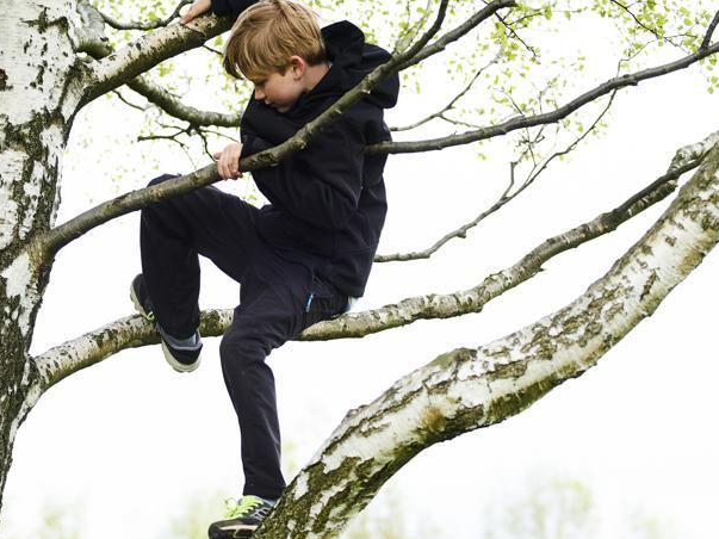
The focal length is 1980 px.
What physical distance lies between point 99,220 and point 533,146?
4495 millimetres

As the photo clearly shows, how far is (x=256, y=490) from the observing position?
19.3ft

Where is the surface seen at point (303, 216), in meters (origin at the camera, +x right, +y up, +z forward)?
(-0.18, 0.17, 6.37)

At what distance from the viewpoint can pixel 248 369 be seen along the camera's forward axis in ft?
19.7

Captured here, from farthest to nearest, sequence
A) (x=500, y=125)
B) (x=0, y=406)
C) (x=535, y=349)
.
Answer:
1. (x=0, y=406)
2. (x=500, y=125)
3. (x=535, y=349)

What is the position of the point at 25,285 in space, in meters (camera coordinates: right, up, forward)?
(-1.17, -0.06, 6.91)

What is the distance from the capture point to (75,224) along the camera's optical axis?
21.9ft

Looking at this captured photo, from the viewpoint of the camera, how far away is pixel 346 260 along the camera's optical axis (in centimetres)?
676

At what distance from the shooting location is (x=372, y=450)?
4.73 m

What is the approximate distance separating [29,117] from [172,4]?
9.55 meters

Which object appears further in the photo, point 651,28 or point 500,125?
point 651,28

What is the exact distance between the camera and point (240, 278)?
22.8ft

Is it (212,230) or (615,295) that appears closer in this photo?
(615,295)

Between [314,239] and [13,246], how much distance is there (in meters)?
1.10

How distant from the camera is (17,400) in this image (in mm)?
6874

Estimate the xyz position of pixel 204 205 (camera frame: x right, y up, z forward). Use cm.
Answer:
(-54, 22, 688)

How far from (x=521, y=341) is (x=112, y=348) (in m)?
3.45

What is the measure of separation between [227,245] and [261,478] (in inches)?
47.9

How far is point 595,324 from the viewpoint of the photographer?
4.78 metres

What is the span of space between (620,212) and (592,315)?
5.68ft

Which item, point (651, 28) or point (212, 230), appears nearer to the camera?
point (212, 230)

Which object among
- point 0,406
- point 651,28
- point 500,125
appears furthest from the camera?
point 651,28

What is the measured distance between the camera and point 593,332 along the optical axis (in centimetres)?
476
